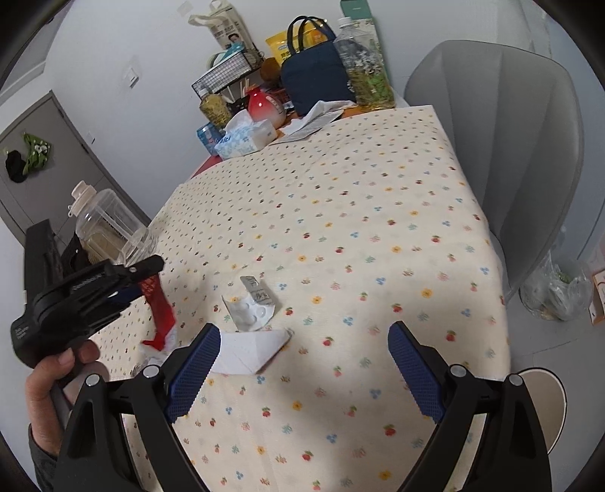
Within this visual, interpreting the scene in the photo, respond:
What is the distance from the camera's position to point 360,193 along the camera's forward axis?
0.258 m

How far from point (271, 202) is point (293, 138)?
217 mm

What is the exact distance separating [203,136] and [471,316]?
0.770m

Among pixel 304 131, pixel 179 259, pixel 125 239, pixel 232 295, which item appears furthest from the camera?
pixel 304 131

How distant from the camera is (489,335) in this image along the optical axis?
0.116 m

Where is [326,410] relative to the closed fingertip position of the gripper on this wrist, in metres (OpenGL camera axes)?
(0.015, -0.066, -0.006)

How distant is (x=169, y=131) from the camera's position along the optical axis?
3.138 feet

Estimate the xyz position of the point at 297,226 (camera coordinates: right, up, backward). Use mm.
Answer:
(-6, 38, -266)

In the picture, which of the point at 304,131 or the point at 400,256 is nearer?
the point at 400,256

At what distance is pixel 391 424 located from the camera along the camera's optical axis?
0.367ft

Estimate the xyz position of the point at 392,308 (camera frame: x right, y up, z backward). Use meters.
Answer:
(0.067, -0.036, -0.162)

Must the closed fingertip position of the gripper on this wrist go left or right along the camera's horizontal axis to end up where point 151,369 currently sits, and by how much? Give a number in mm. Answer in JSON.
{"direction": "left", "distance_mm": 59}

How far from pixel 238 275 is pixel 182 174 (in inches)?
49.48

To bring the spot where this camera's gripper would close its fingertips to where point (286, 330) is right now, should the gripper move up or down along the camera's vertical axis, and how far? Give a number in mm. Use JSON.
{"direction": "down", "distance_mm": 22}

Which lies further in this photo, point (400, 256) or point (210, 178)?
point (210, 178)

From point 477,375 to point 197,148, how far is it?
1318 millimetres

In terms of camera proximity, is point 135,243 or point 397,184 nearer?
point 397,184

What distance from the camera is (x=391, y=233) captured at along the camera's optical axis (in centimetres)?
20.5

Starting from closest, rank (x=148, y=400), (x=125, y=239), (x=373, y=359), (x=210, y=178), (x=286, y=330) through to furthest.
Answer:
1. (x=148, y=400)
2. (x=373, y=359)
3. (x=286, y=330)
4. (x=125, y=239)
5. (x=210, y=178)

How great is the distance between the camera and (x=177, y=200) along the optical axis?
0.555 m

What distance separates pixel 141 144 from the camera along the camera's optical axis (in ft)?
3.398

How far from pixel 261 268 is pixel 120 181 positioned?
185.8 centimetres

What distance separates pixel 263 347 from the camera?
174mm

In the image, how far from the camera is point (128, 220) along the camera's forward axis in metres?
0.368

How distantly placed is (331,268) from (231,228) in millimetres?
182

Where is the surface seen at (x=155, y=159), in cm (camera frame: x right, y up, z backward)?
(-89.5, 61.1, -111.9)

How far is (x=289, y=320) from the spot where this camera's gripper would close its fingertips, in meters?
0.066
